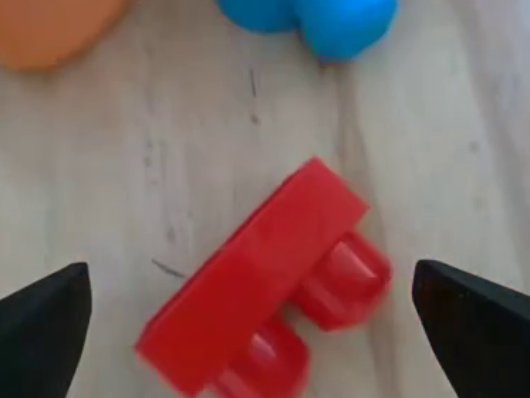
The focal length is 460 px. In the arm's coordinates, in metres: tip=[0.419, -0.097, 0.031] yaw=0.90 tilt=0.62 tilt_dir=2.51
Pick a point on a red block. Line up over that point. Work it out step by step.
Red block: pixel (267, 297)
Going straight down, the gripper lands at: (248, 278)
Gap right in the image: about 0.005 m
Gap up in the image: about -0.005 m
Image right, in the arm's axes = (cos(yaw), sin(yaw)) = (cos(0.90), sin(0.90)) = (0.622, 0.783)
Image up, in the arm's axes = (-sin(yaw), cos(yaw)) = (-0.783, 0.622)
Move = gap right * image right + gap up * image up = 0.005 * (0.622, 0.783) + (-0.005) * (-0.783, 0.622) = (0.007, 0.001) m
Goal = tip + move = (0.419, -0.097) + (0.007, 0.001) = (0.426, -0.096) m
Distance to move = sqrt(0.007^2 + 0.001^2) = 0.007 m
Lined up before moving (within 0.02 m)? 0.007 < 0.02, so yes
